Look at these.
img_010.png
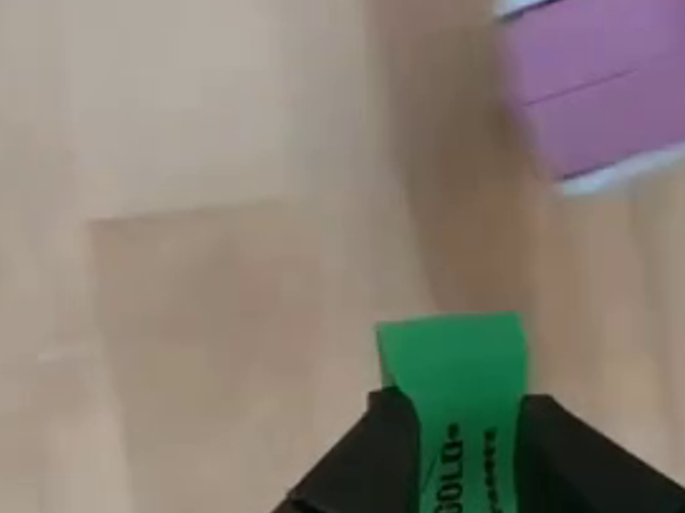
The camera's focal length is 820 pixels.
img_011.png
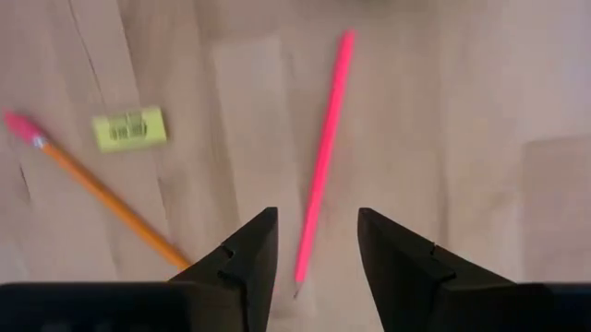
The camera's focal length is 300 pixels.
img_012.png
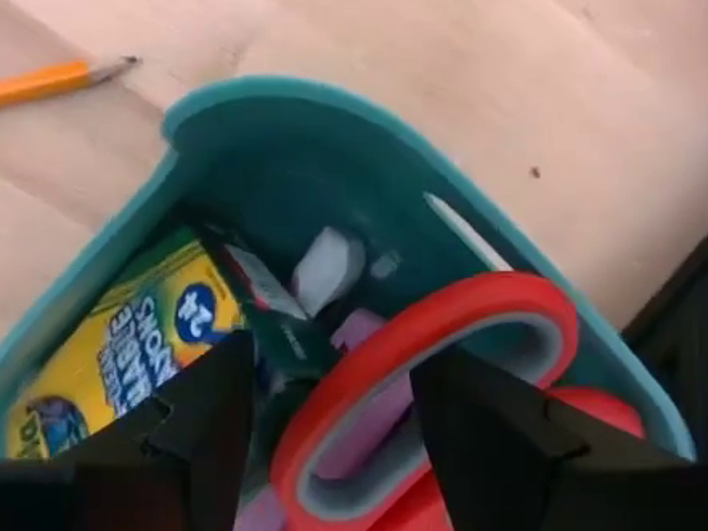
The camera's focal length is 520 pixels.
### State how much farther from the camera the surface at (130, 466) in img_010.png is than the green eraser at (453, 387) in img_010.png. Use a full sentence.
Depth-wise, the surface at (130, 466) in img_010.png exceeds the green eraser at (453, 387) in img_010.png by 8.3 centimetres.

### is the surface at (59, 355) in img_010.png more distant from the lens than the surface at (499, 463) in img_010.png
Yes.

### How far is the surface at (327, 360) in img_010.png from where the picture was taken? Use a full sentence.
The surface at (327, 360) in img_010.png is at a depth of 17.9 centimetres.

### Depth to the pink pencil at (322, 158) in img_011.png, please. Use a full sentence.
The range from the camera to the pink pencil at (322, 158) in img_011.png is 18.8 centimetres.

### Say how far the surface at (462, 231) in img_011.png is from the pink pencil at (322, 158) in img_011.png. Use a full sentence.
The distance separating the surface at (462, 231) in img_011.png and the pink pencil at (322, 158) in img_011.png is roughly 10.2 centimetres.

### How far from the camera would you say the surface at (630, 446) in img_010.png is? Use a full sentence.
Measured from the camera, the surface at (630, 446) in img_010.png is 17.3 centimetres away.

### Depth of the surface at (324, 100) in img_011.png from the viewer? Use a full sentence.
The camera sees the surface at (324, 100) in img_011.png at a depth of 18.2 centimetres.

